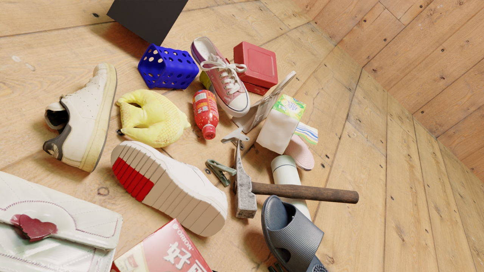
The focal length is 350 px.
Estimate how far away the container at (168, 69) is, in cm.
87.4
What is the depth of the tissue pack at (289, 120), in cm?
92.1
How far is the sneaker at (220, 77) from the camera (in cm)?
90.4
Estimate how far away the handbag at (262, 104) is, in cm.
99.8
